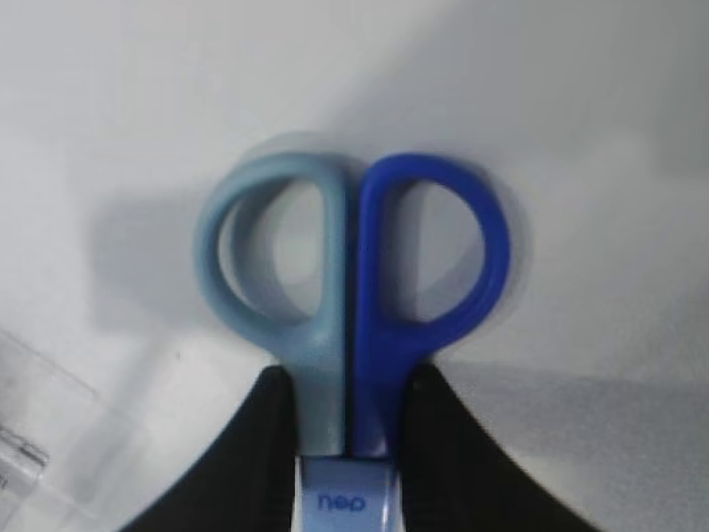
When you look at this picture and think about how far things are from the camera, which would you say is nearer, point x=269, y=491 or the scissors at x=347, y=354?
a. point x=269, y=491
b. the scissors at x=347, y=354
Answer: a
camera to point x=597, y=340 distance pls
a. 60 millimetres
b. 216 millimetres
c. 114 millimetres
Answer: c
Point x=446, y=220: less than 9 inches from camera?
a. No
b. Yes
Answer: b
